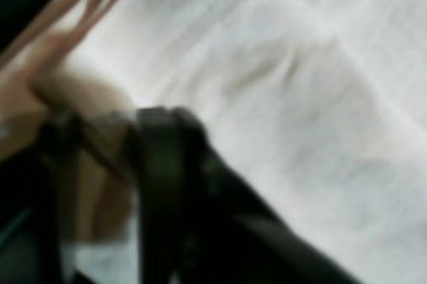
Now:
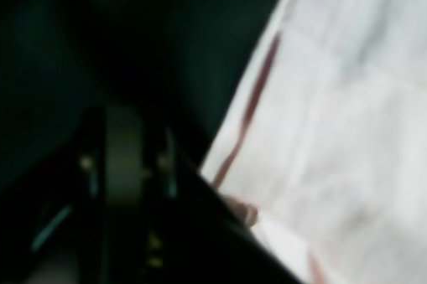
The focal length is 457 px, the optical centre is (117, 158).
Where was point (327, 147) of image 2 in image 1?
out of view
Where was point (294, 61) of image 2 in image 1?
out of view
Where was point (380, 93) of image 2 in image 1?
out of view
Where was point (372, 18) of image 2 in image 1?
out of view
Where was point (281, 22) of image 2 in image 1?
out of view
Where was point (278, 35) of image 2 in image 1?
out of view
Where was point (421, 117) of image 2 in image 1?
out of view
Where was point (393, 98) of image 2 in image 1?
out of view
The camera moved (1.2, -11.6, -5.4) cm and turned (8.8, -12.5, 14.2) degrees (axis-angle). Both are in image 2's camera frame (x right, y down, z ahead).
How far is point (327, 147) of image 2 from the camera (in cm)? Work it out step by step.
Match in image 1: out of view, so can't triangulate
Depth by eye ≈ 19.4 cm
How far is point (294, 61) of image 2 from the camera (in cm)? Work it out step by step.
Match in image 1: out of view, so can't triangulate
Depth by eye ≈ 20.6 cm
